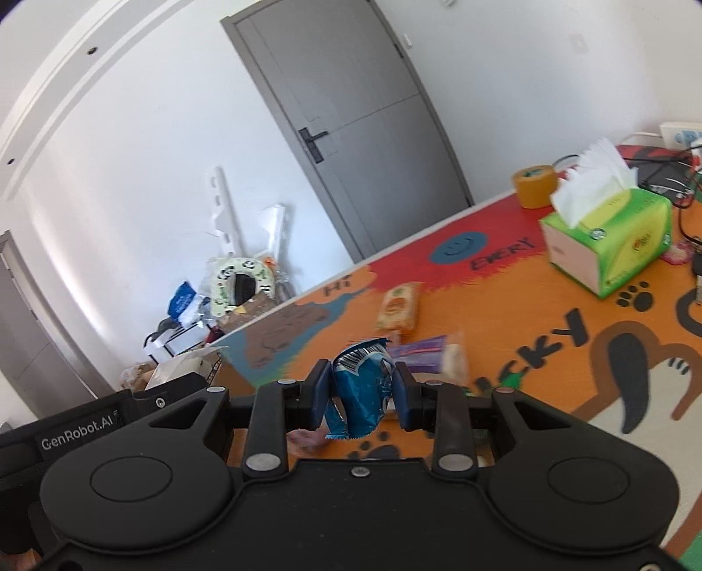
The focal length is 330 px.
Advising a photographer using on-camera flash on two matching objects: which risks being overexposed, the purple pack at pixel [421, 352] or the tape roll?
the purple pack
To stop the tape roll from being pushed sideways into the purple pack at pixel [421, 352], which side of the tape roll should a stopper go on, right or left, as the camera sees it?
left
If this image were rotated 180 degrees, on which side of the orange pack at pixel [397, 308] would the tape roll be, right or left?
left
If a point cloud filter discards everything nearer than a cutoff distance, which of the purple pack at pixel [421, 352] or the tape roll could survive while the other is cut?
the tape roll
